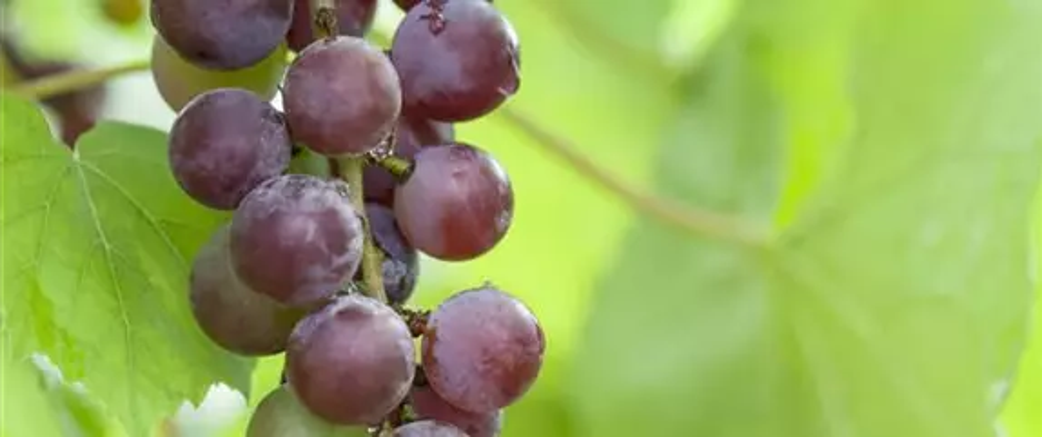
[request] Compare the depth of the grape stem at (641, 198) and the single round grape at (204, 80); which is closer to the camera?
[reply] the single round grape
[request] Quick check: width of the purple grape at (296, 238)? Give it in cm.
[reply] approx. 1.5 cm
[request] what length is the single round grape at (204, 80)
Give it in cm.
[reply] approx. 1.7 cm
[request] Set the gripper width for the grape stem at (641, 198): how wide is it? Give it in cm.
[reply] approx. 0.3 cm
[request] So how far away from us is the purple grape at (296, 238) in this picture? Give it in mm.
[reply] approx. 291 mm
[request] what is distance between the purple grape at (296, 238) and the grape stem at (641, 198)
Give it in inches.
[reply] approx. 5.9 in
